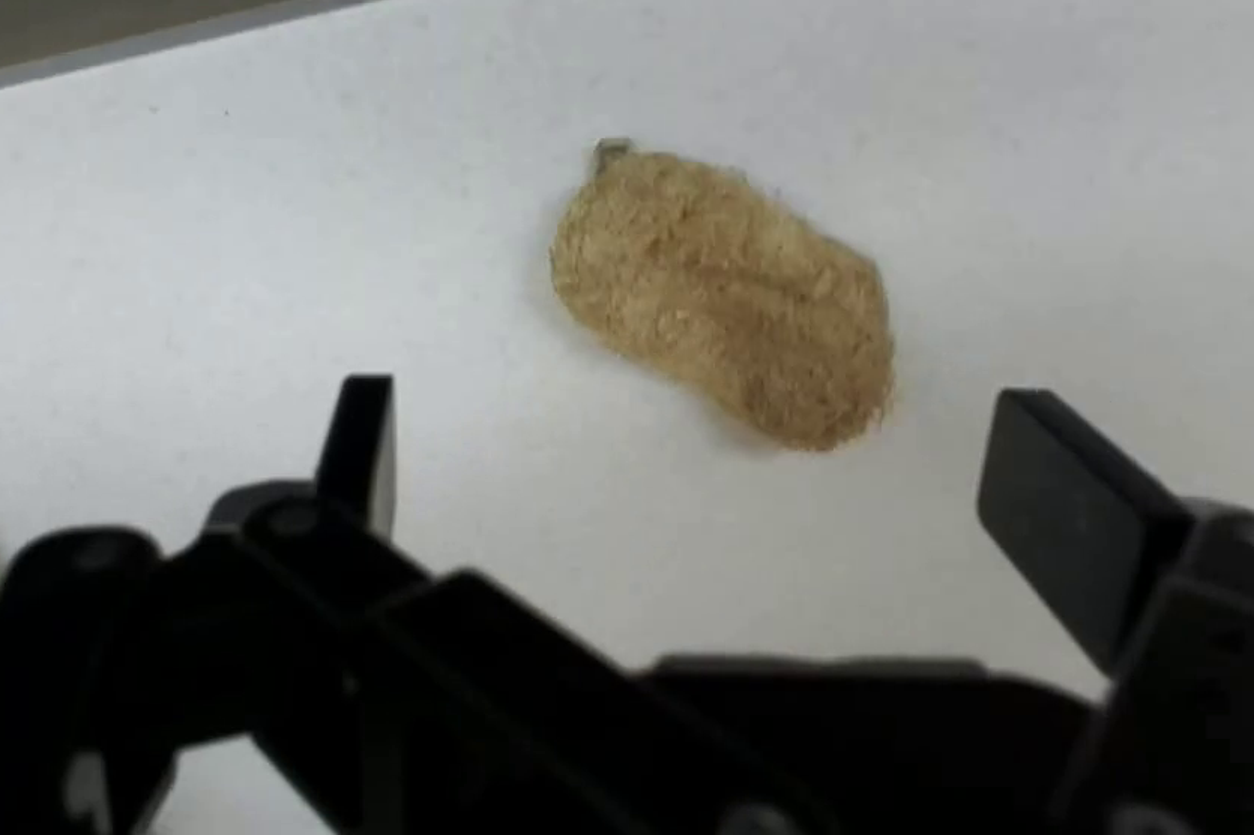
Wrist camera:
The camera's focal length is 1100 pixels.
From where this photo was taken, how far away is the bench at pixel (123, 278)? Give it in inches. It's roughly 15.4 in from the lens.
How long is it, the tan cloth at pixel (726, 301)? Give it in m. Around 0.130 m long.
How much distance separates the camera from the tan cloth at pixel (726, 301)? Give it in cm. Roughly 37.1 cm from the viewpoint.
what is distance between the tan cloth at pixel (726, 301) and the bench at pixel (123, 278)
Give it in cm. Around 21.0 cm.
